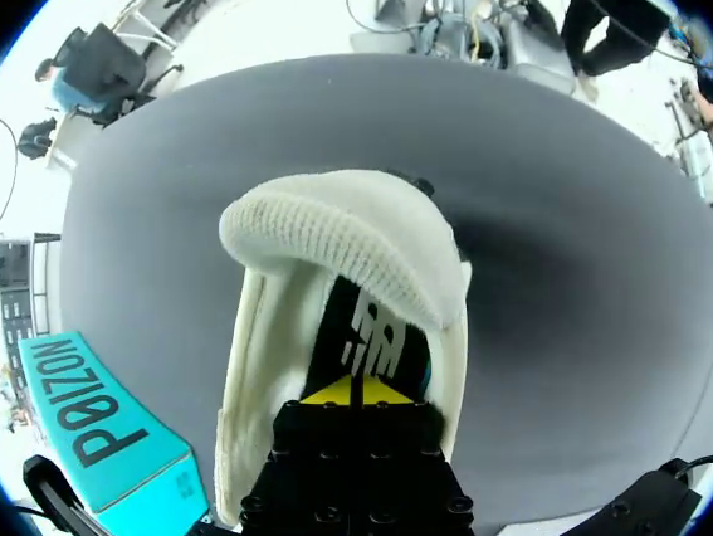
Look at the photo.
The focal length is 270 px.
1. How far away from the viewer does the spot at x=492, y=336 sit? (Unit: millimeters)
The spot at x=492, y=336 sits about 137 millimeters away.
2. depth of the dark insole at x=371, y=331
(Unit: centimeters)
It's roughly 11.5 centimeters from the lens.
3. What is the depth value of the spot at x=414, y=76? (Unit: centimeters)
15.0 centimeters from the camera.
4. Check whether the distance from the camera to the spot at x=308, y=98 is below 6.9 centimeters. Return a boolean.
false
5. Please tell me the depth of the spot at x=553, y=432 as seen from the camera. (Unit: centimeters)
I'd say 12.2 centimeters.
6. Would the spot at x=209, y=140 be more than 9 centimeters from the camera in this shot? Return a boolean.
true
